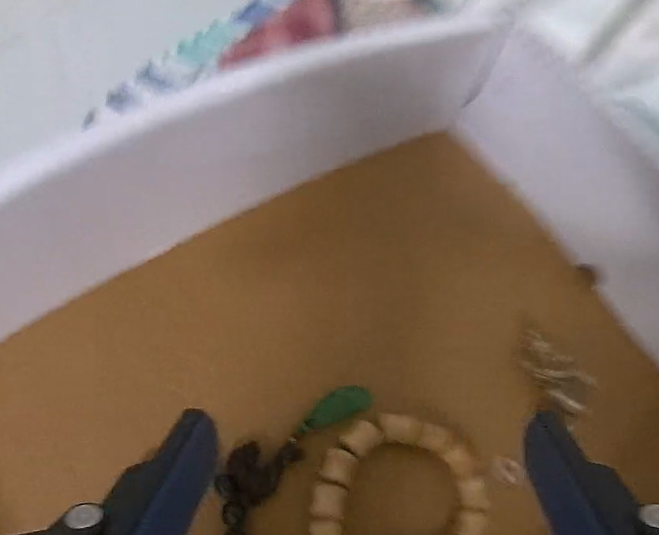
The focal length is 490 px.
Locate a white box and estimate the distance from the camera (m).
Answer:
(215, 177), 0.227 m

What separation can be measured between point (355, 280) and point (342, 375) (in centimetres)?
5.3

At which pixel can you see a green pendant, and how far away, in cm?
(341, 406), 22.0 cm

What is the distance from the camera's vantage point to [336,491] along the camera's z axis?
0.632 ft

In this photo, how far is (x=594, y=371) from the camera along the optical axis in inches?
9.85

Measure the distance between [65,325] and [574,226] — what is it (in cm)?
29.8

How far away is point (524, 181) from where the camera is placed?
0.979 ft

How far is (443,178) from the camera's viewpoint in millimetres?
304

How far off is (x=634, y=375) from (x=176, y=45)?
410 mm

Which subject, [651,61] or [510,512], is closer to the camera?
[510,512]

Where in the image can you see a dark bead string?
(242, 501)

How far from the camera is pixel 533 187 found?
29.4 cm

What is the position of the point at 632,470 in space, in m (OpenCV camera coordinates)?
(0.171, 0.115, 0.221)

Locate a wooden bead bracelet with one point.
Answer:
(475, 501)

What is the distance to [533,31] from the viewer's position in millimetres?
251

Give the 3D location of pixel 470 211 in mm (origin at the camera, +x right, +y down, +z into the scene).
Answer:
(87, -36, 294)

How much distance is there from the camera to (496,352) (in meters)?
0.248

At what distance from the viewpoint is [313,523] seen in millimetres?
185

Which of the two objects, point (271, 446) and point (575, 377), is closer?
point (271, 446)

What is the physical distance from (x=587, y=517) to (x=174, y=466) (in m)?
0.077

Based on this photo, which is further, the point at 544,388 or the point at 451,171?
the point at 451,171
